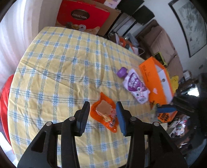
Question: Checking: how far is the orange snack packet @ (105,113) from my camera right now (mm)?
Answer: 152

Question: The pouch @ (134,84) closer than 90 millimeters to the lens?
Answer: No

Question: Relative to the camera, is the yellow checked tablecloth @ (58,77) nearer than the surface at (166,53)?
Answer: Yes

